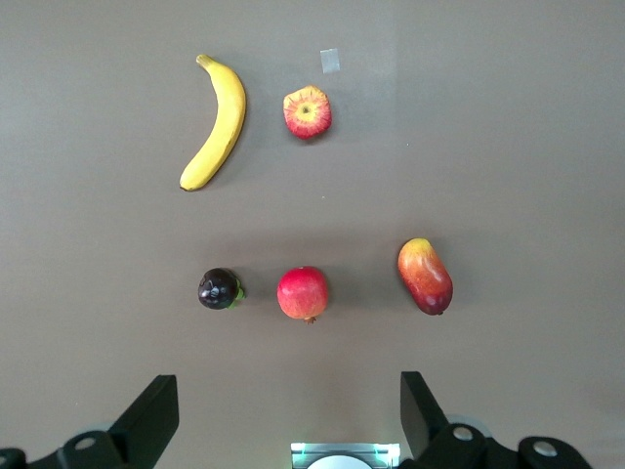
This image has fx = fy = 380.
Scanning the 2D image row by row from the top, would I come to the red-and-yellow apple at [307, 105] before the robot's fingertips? yes
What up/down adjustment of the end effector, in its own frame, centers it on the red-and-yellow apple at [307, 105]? 20.8 cm up
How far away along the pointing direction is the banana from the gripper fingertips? 37.9 cm
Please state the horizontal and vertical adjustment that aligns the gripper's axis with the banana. 12.4 cm left, 16.4 cm up
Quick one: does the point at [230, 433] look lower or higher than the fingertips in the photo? lower
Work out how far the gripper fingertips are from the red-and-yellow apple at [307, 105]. 40.9 cm
